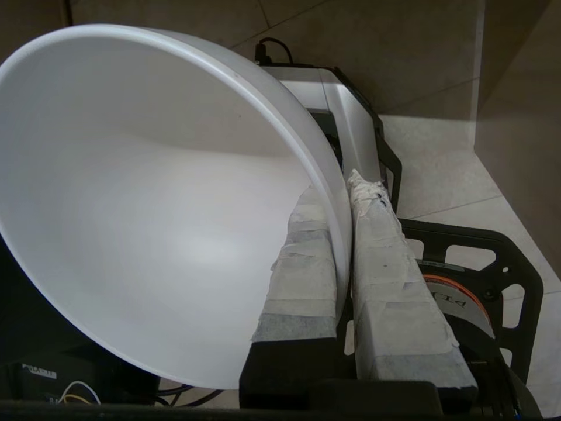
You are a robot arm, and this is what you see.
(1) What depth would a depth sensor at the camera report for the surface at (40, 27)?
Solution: 1174 mm
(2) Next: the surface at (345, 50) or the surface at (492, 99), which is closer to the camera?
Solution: the surface at (492, 99)
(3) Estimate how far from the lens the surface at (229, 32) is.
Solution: 1083 mm
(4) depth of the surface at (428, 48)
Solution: 931 mm
